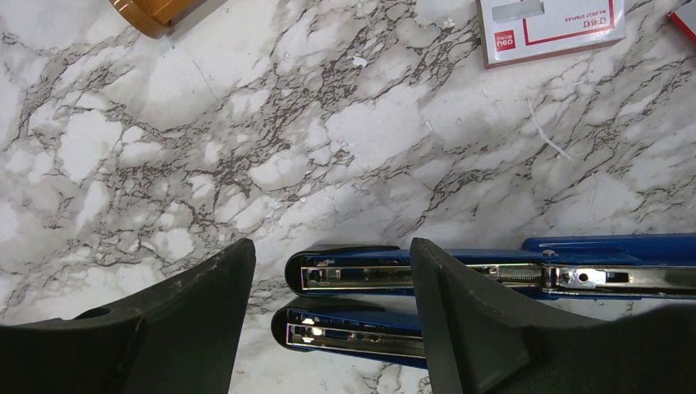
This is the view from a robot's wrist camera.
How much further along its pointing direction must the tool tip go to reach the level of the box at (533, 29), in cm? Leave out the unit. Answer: 10.7
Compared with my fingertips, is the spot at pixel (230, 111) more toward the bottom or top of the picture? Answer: top
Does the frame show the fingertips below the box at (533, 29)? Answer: yes
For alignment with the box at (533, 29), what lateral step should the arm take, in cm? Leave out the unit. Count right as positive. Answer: 10.5
